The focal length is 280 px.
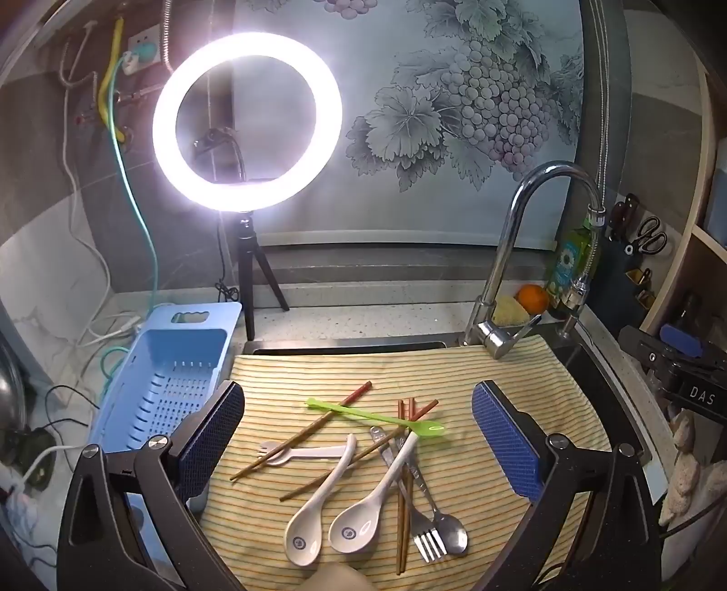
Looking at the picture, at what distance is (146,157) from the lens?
340mm

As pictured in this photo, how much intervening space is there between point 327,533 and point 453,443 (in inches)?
7.04

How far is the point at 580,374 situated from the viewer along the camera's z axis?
1.335ft

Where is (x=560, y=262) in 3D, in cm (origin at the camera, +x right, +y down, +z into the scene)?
(45.5, -9.0, 50.6)

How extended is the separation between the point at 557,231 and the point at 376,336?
55.1 cm

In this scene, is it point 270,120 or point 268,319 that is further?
point 268,319

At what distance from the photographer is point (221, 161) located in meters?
0.37

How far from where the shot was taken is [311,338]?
48.6 cm

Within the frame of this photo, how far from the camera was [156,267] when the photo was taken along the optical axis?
14.78 inches

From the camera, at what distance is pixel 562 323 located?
1.639ft

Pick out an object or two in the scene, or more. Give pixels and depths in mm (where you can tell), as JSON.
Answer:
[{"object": "metal spoon", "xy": [450, 536]}, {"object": "tripod", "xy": [248, 122], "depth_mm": 384}, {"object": "white plastic fork", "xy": [290, 452], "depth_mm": 282}, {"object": "striped yellow cloth", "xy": [477, 377]}, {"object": "metal fork", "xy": [425, 536], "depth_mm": 202}, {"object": "blue slotted drainer basket", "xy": [168, 386], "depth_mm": 363}]

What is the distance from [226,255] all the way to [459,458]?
0.50m

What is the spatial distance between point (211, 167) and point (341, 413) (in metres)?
0.41

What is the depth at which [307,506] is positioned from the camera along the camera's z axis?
225mm

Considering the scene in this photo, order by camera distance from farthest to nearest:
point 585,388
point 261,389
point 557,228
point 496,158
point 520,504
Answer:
point 557,228 → point 496,158 → point 585,388 → point 261,389 → point 520,504

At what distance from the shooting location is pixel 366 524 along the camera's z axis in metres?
0.21

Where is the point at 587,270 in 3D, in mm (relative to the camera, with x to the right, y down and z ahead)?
(395, -55, 362)

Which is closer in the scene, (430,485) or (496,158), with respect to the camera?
(430,485)
